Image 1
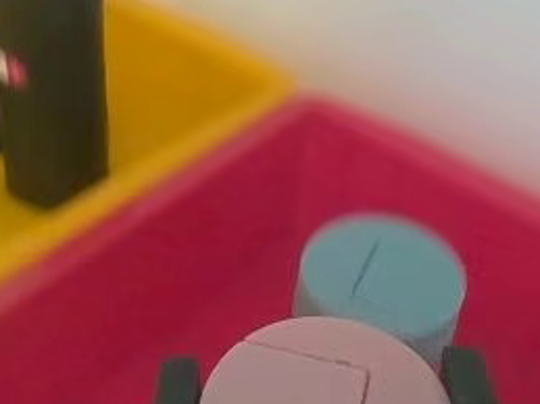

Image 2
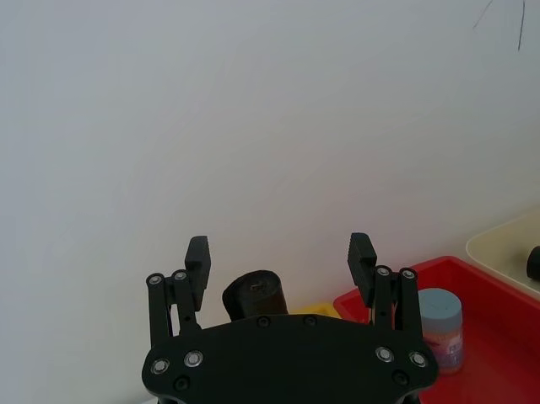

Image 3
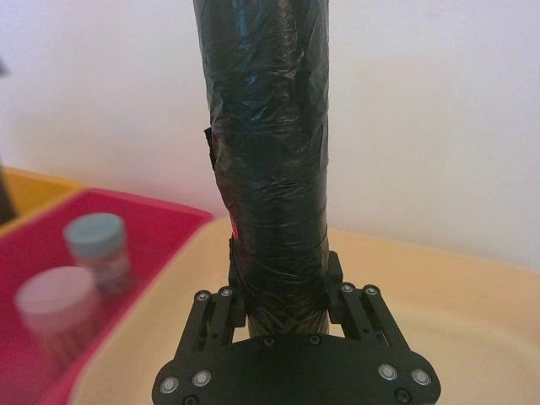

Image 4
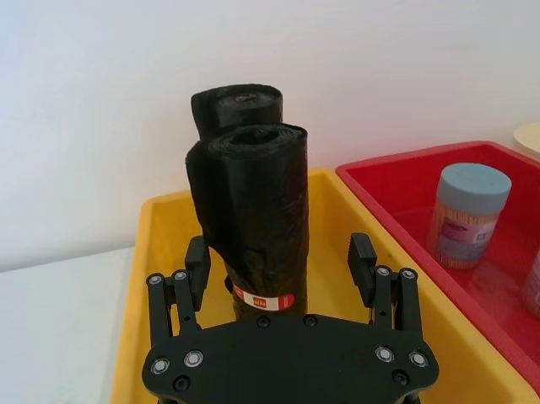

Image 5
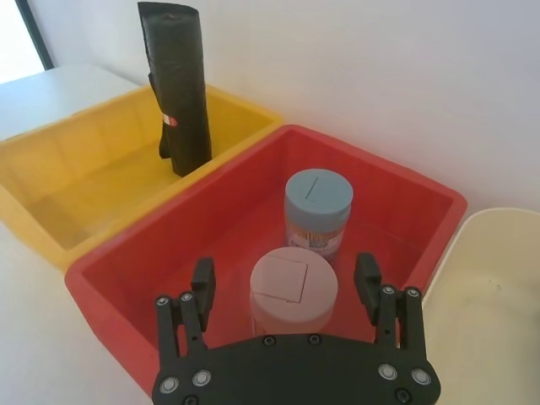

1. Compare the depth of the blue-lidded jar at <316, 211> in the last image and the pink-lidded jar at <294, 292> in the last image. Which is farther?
The blue-lidded jar.
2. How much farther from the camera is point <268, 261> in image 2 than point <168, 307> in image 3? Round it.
5 in.
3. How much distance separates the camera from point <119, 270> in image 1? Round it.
11 in.
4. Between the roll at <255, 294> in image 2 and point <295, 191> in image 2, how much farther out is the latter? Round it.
4 in.
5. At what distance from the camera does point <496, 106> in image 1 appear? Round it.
13 in.
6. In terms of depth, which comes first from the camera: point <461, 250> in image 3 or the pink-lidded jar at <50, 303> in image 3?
The pink-lidded jar at <50, 303> in image 3.
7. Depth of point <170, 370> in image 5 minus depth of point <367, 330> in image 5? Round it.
-6 in.
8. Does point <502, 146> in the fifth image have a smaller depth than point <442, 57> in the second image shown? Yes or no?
Yes.
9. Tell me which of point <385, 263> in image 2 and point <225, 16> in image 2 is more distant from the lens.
Point <385, 263> in image 2.
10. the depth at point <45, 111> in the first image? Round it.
13 in.
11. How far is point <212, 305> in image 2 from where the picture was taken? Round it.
16 in.
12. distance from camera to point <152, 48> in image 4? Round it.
10 in.
